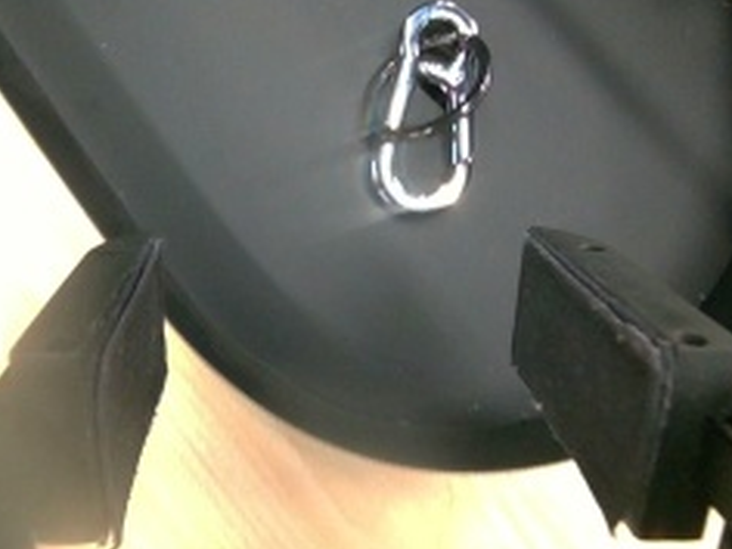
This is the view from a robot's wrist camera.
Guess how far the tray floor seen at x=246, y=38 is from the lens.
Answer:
About 6 inches from the camera.
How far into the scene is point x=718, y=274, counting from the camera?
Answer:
Point x=718, y=274 sits about 7 inches away.
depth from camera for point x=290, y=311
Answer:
The camera is 6 inches from point x=290, y=311.
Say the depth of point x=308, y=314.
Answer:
Around 6 inches.
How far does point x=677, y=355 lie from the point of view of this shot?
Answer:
The camera is 3 inches from point x=677, y=355.
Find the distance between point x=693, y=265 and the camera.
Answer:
I'd say 7 inches.
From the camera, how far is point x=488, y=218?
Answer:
Roughly 7 inches from the viewpoint.
